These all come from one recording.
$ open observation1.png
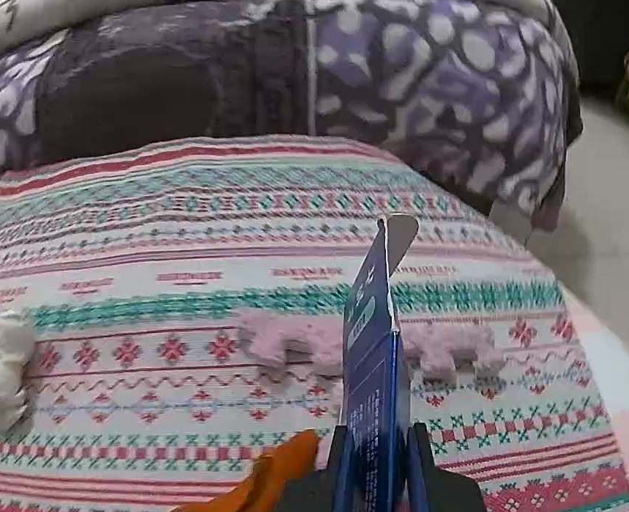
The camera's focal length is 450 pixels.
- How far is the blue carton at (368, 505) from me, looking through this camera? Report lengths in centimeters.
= 9.9
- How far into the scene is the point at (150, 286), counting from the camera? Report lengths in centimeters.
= 26.1
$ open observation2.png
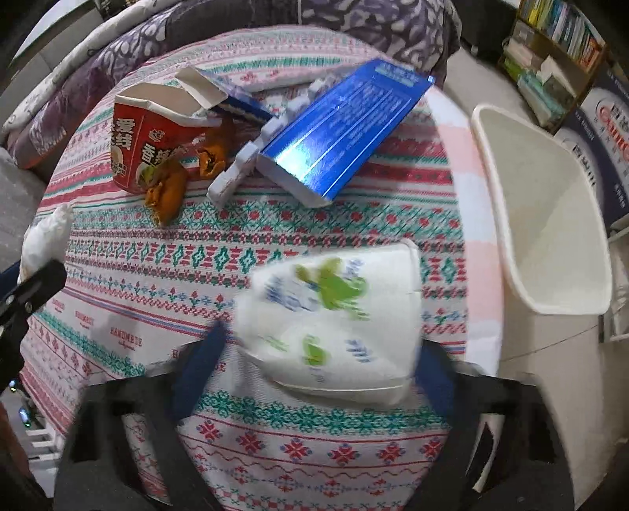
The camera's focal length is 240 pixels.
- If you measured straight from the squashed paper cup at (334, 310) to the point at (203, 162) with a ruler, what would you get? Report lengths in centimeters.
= 12.4
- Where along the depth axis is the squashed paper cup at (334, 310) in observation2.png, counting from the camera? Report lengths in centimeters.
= 10.0
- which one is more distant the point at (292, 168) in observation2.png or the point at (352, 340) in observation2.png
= point at (292, 168) in observation2.png
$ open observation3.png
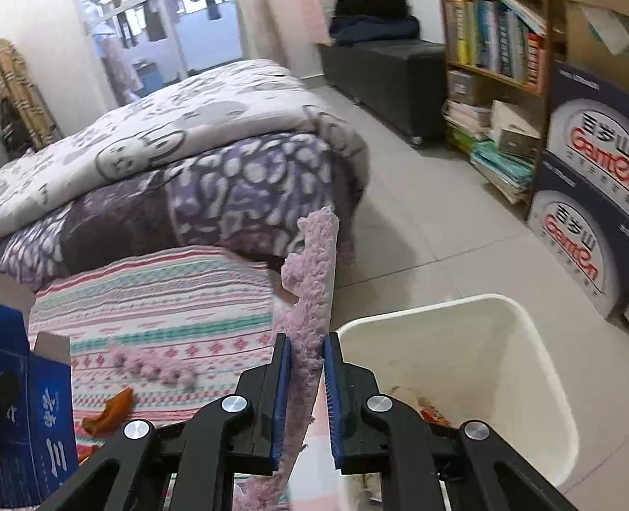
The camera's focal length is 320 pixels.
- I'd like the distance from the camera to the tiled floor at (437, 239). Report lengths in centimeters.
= 77.2
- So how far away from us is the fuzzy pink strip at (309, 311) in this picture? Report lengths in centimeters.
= 11.9
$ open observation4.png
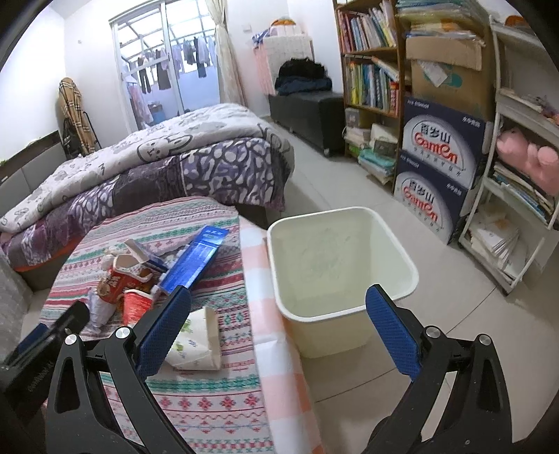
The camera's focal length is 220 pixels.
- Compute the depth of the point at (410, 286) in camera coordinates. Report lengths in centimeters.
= 26.7
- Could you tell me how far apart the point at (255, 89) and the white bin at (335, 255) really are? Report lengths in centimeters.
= 234.8
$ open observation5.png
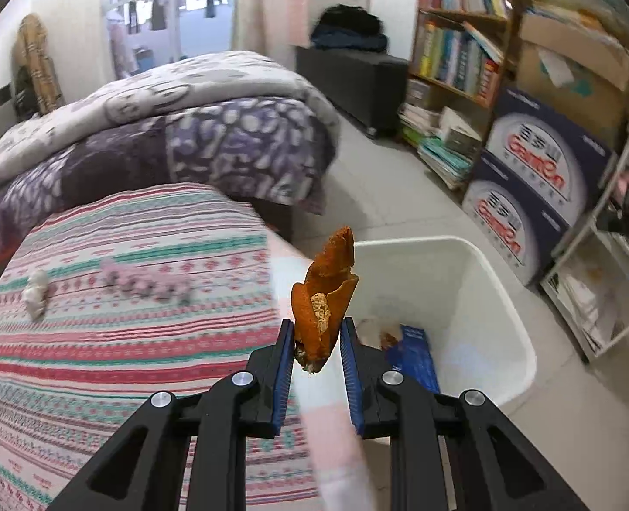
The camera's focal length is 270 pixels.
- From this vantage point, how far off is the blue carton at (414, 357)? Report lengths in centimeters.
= 39.0
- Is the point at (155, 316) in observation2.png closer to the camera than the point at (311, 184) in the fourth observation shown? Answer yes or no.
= Yes
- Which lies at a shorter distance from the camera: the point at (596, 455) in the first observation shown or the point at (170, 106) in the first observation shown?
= point at (596, 455) in the first observation shown
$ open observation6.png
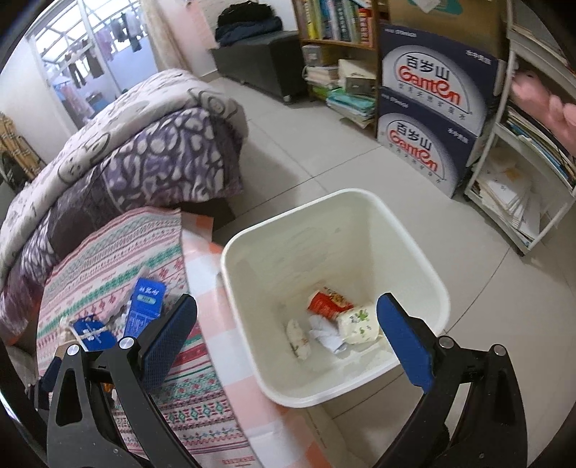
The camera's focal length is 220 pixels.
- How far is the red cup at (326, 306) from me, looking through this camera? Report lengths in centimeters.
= 42.5
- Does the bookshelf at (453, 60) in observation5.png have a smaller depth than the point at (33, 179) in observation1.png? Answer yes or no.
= No
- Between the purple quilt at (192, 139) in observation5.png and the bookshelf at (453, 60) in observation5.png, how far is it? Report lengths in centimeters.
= 92.7
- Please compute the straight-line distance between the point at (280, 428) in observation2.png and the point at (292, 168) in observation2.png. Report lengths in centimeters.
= 14.7
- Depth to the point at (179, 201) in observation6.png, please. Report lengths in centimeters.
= 45.3
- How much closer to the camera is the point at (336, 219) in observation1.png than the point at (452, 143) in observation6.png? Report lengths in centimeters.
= 14.8
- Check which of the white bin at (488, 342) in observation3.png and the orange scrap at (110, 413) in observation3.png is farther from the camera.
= white bin
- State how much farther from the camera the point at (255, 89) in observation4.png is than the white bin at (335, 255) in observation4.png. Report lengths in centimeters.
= 160.9
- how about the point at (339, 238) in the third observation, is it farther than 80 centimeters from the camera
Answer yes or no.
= No
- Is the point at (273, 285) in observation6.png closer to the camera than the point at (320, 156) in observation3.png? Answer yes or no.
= Yes
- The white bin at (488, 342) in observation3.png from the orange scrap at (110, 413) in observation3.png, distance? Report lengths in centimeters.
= 44.4
